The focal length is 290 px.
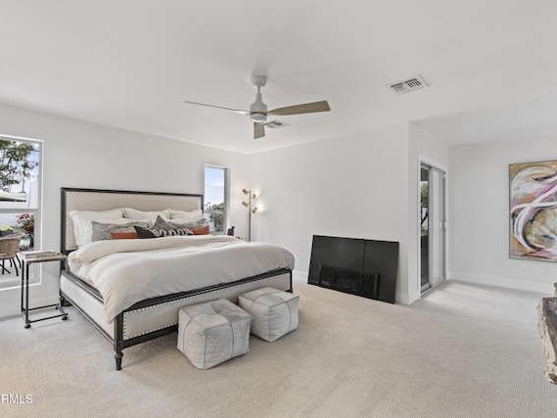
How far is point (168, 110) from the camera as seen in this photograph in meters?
3.63

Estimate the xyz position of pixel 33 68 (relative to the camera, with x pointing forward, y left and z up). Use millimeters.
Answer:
(2565, 2160, 1244)

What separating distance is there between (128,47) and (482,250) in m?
5.98

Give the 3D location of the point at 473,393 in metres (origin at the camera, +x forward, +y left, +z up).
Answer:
(2.11, -1.39, -1.32)

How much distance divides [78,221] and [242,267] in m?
2.31

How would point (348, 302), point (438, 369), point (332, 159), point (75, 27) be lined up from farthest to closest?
point (332, 159), point (348, 302), point (438, 369), point (75, 27)

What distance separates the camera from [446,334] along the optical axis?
3.12 m

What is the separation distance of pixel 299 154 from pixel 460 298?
3472 mm

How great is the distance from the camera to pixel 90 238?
143 inches

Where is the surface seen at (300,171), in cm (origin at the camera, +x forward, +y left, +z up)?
(546, -40, 69)

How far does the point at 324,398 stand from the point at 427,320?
6.78 feet

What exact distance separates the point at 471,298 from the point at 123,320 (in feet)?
15.2

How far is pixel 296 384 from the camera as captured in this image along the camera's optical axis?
2.19m

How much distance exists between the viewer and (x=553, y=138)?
4653 millimetres

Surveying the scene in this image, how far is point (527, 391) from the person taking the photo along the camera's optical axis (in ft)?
7.01

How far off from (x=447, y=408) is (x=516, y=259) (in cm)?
415

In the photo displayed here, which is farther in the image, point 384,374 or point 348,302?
point 348,302

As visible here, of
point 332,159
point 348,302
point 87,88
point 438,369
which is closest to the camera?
point 438,369

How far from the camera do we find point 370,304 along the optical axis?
4.04 meters

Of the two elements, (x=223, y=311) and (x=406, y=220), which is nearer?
(x=223, y=311)

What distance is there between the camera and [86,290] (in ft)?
9.56

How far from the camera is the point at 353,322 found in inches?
134

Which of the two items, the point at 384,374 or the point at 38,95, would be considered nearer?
the point at 384,374
